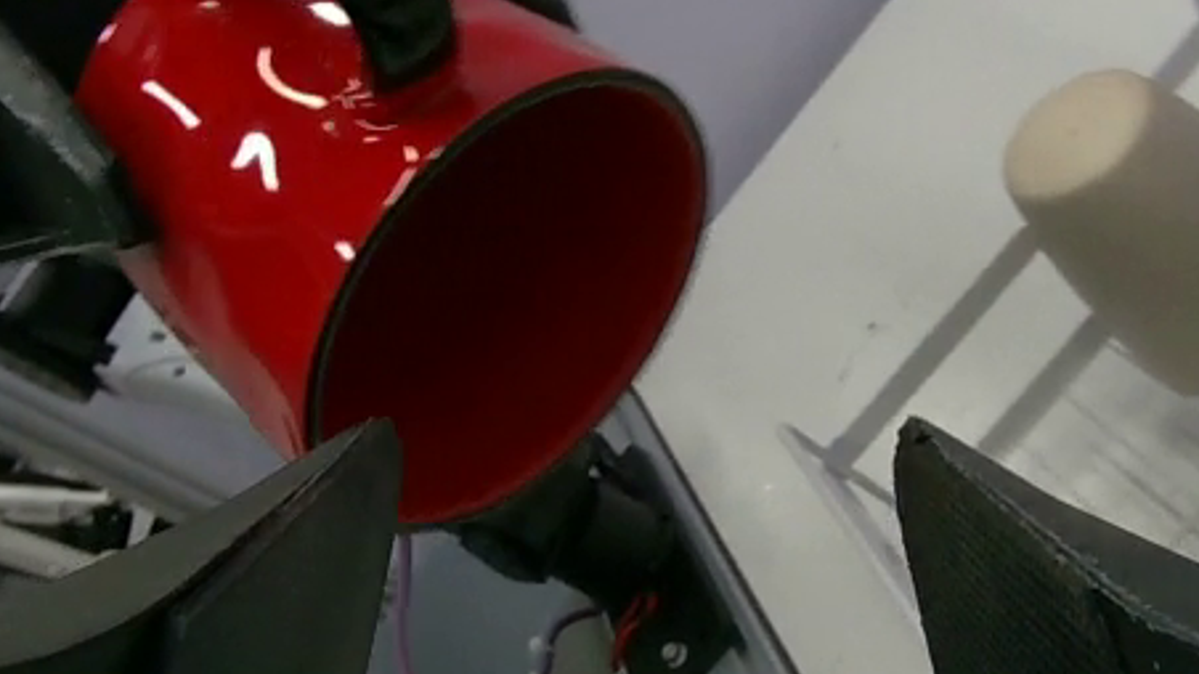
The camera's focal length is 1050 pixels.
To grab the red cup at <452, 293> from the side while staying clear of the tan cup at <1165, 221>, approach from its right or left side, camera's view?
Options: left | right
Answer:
left
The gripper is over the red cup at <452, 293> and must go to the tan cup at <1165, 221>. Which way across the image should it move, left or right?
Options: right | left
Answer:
right
